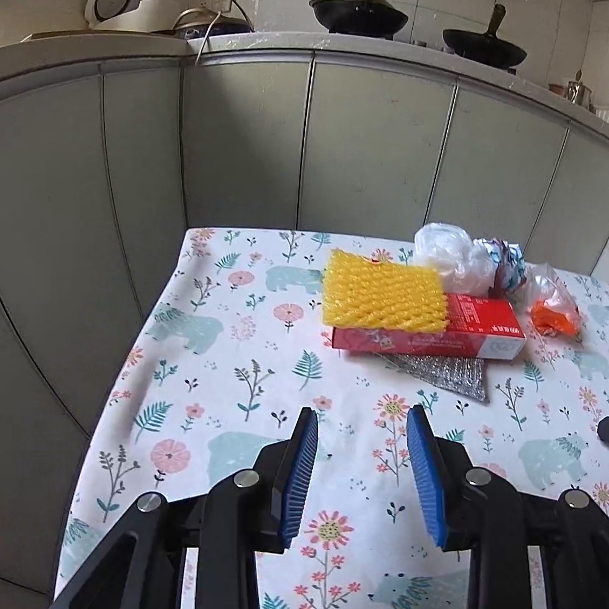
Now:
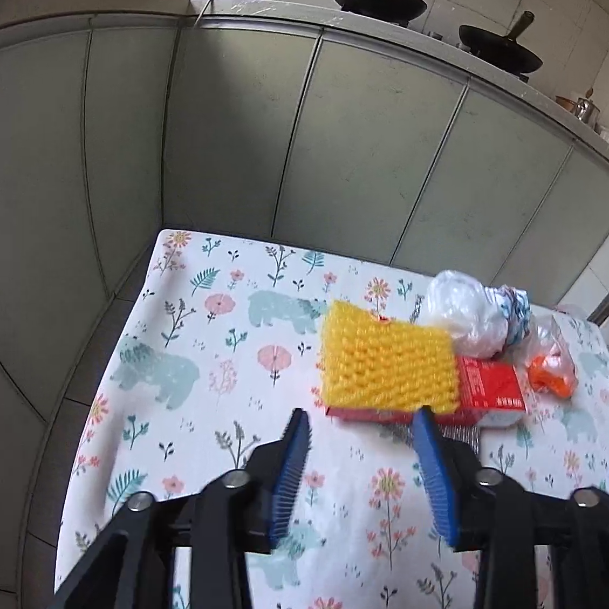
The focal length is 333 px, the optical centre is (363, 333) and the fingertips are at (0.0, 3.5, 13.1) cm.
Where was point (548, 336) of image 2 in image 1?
[548, 284]
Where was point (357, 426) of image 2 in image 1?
[363, 359]
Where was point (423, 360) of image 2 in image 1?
[412, 288]
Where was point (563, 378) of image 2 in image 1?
[565, 315]
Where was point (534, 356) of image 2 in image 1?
[535, 301]
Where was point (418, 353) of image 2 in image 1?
[408, 283]
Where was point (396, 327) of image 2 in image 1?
[386, 266]
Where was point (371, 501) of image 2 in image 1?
[376, 421]
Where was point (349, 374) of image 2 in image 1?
[344, 298]
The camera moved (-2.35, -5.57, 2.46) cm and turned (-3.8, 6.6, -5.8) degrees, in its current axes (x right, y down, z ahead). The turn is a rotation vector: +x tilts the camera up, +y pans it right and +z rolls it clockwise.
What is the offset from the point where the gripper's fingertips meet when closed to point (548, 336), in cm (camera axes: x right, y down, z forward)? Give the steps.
Match in image 1: (548, 284)
Lens distortion: too large to triangulate
Depth ≈ 26.8 cm
Right of the camera ≈ 16.7 cm
Down from the camera ≈ 0.3 cm
From the fingertips = (right, down, depth) − fingertips = (16.7, 0.3, 26.8) − (0.0, 3.5, 13.1) = (16.7, -3.2, 13.7) cm
Would closing now pinch that exact spot? no
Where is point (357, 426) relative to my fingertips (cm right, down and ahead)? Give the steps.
Match in image 1: (363, 359)
Lens distortion: small
Without the rotation = (363, 359) rotated by (3.8, -6.6, 5.8) degrees = (323, 335)
Disparity in y = 335 − 426 = -91 px
Pixels from centre = 335 − 333 = 2 px
Depth = (focal length × move down − pixels from centre × move ahead) ÷ disparity = (333 × (-5.57) − 2 × 2.46) ÷ (-91) = (-1854.81 − 4.92) ÷ (-91) = -1859.73 ÷ (-91) = 20.4 cm
Right of the camera ≈ -0.4 cm
Down from the camera ≈ 5.9 cm
From the fingertips = (right, down, depth) − fingertips = (-0.4, 5.9, 20.4) − (0.0, 3.5, 13.1) = (-0.4, 2.4, 7.3) cm
Would closing now pinch that exact spot? no
